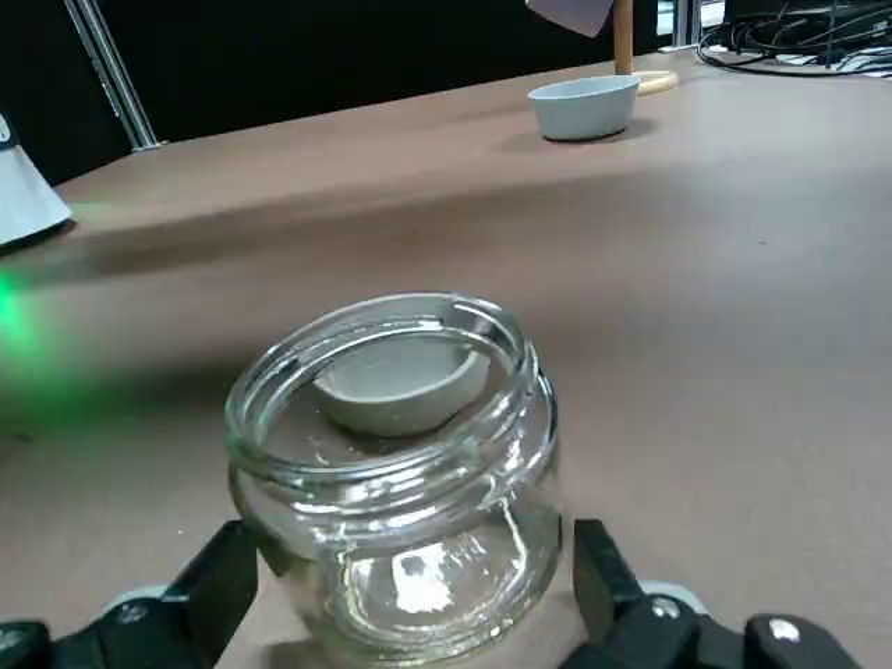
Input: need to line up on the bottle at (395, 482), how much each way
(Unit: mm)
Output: 2 mm left / 28 mm up.
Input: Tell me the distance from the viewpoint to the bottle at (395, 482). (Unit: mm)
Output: 114 mm.
